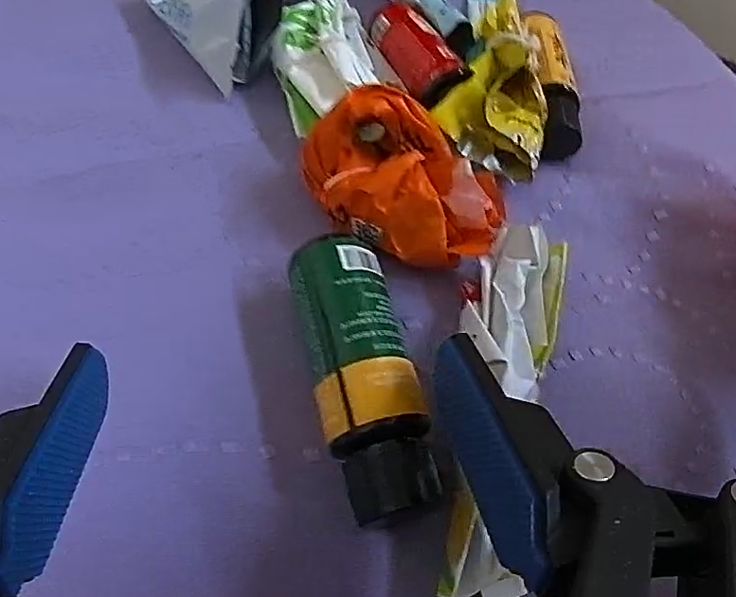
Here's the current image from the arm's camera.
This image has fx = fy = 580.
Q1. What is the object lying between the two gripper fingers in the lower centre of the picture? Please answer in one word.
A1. Bottle

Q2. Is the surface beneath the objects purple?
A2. Yes, it is purple.

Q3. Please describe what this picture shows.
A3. A gripper with blue-padded fingers is positioned around a green bottle with a black cap, with crumpled wrappers and other small bottles lying nearby on a purple surface.

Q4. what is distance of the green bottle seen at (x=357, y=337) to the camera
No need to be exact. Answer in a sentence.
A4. It's about 130 mm away.

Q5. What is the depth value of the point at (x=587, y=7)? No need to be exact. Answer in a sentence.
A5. Its depth is about 276 mm.

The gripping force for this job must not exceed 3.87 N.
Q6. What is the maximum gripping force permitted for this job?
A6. 3.87 N

